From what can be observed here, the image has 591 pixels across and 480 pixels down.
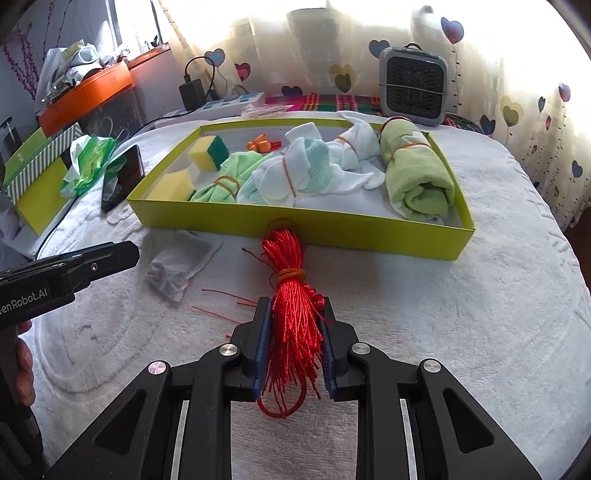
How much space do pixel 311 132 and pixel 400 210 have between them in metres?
0.088

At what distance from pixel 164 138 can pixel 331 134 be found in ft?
1.020

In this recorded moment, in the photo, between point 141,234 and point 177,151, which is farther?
point 177,151

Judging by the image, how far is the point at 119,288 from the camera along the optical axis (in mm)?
156

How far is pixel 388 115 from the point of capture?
1.096ft

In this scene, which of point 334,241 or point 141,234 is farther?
point 141,234

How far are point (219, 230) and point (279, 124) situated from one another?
149 mm

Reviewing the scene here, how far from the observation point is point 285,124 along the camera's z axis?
0.244 meters

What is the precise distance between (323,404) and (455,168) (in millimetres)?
261

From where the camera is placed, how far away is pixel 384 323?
12.4 cm

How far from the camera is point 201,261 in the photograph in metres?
0.164

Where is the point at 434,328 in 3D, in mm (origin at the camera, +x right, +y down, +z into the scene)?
(84, 52, 116)

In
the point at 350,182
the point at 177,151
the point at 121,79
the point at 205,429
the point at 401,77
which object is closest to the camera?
the point at 205,429

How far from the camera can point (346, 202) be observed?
0.184 m

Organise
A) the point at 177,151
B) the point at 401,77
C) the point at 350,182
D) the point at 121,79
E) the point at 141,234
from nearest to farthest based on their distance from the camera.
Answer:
1. the point at 350,182
2. the point at 141,234
3. the point at 177,151
4. the point at 401,77
5. the point at 121,79

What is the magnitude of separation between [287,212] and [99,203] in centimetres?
30.3

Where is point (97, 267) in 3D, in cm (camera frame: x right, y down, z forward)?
(-11.7, 1.5, 10.2)

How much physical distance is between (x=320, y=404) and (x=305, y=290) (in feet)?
0.202

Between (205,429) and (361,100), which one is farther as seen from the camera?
(361,100)

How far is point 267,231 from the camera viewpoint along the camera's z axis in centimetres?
16.1

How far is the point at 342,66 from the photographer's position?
0.394m

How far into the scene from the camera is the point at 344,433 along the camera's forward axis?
0.086m

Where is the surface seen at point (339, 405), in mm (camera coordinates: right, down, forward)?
(23, 84, 97)
